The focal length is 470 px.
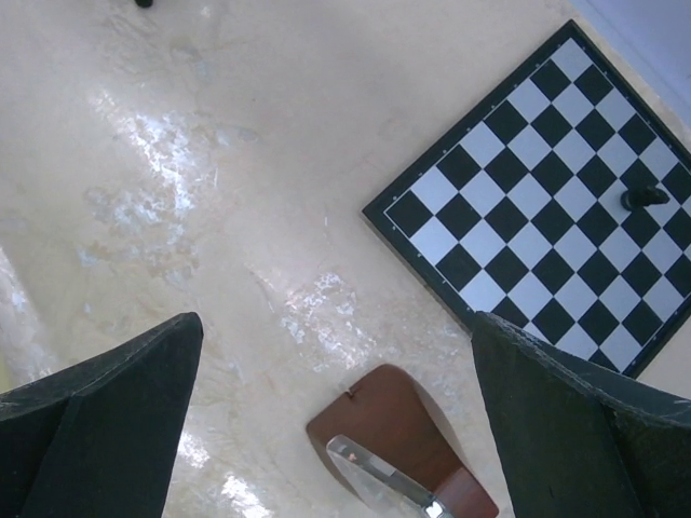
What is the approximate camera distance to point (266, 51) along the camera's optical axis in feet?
1.550

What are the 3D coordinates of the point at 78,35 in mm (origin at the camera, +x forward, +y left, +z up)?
(445, 257, 215)

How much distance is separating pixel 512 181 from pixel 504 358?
15.51 inches

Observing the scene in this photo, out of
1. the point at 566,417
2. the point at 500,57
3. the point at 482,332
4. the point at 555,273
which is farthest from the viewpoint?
the point at 500,57

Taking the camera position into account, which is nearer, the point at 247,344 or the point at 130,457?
the point at 130,457

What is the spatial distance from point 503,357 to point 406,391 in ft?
0.882

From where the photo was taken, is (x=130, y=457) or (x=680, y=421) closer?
(x=680, y=421)

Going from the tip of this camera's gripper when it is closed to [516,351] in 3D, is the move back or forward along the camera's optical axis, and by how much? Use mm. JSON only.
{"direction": "back", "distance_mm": 35}

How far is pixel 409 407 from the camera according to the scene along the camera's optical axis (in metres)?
0.349

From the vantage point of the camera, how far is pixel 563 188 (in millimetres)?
486

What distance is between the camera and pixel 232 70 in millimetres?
465

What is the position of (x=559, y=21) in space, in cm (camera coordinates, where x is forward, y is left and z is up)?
(52.8, -24.0, 26.7)

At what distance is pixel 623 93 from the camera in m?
0.509

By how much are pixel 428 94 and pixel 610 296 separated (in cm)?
28.2

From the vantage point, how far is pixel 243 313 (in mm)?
445

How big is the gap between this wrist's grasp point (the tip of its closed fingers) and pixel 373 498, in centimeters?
26.2

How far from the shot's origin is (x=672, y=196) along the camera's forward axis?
50.6 centimetres

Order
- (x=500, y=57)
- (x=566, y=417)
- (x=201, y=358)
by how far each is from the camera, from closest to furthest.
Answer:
1. (x=566, y=417)
2. (x=201, y=358)
3. (x=500, y=57)

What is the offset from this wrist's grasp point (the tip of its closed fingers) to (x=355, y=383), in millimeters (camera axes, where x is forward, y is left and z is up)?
(304, -14, -92)

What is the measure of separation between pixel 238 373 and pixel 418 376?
6.92 inches

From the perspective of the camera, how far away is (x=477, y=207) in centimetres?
47.0

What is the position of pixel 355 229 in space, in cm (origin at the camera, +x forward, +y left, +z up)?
(47.0, -1.0, 2.9)

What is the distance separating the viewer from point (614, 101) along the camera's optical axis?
506 millimetres

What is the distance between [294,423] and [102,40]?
412 mm

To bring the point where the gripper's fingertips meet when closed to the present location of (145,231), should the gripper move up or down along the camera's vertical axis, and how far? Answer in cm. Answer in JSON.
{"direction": "up", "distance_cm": 5.4}

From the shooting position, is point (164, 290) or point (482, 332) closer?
point (482, 332)
